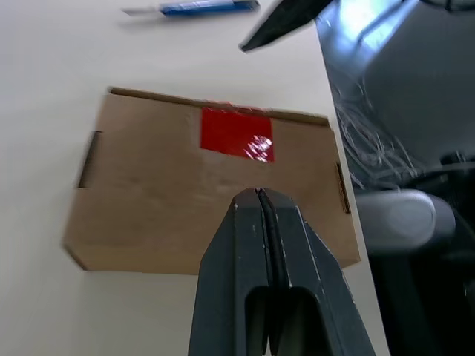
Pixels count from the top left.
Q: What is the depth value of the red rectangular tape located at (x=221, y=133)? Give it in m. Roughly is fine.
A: I'd say 0.16 m.
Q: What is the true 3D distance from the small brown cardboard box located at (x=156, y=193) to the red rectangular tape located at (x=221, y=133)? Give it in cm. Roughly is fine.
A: Close to 5 cm.
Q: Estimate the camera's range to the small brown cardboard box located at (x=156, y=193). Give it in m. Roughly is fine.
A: Around 0.13 m.
